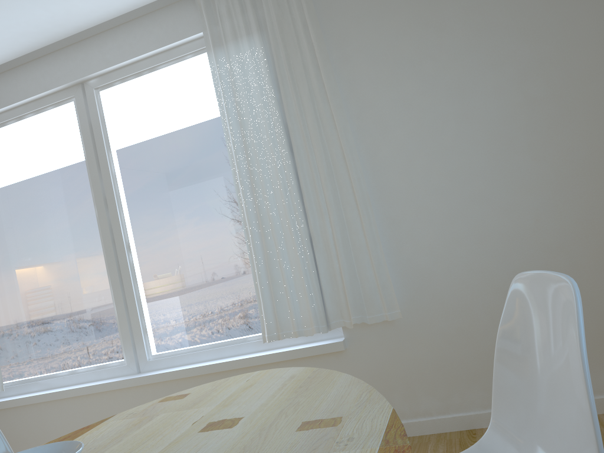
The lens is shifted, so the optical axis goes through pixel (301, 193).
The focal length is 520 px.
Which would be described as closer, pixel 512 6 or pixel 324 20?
pixel 512 6

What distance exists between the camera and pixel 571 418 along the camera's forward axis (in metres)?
1.09

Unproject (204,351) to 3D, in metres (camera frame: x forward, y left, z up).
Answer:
(3.13, 0.58, -0.95)

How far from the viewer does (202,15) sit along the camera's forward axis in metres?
3.12

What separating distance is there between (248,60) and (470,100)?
1.23 meters

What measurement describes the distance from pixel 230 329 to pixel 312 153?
118cm

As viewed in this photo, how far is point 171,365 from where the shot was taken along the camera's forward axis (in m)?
3.20

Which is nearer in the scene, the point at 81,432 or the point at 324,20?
the point at 81,432

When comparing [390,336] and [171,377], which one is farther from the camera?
[171,377]

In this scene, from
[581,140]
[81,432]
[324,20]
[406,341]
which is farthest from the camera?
[324,20]

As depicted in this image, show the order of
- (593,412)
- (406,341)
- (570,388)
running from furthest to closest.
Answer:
1. (406,341)
2. (570,388)
3. (593,412)

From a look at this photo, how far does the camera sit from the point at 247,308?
310cm

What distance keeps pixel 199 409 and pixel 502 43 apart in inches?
87.7

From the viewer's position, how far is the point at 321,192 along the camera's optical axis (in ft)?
9.22

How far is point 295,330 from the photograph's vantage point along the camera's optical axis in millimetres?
2765

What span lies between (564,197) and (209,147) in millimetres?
1978

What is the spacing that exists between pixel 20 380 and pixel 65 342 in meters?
0.44

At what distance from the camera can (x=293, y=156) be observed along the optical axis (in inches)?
115

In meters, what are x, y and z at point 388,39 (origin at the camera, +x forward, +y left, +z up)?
(2.80, -0.46, 0.83)

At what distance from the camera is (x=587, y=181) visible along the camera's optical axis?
2499mm

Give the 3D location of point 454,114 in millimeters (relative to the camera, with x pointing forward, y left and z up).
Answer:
(2688, -785, 406)

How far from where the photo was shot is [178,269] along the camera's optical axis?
3238 mm

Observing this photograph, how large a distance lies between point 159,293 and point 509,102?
7.58 ft
